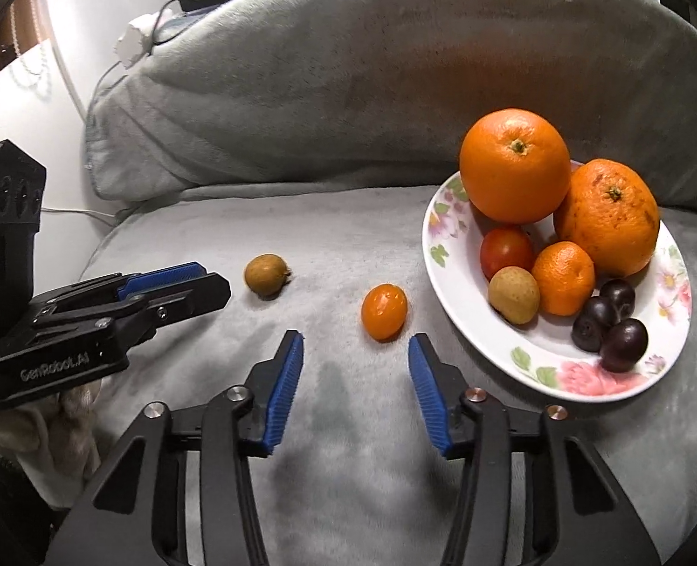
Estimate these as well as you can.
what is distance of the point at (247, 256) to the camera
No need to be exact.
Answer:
approximately 0.22 m
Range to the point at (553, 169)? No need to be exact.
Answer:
approximately 0.10 m
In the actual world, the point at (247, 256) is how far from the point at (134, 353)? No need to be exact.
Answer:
approximately 0.13 m
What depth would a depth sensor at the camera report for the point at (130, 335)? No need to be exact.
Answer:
approximately 0.09 m
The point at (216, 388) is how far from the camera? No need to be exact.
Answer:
approximately 0.15 m
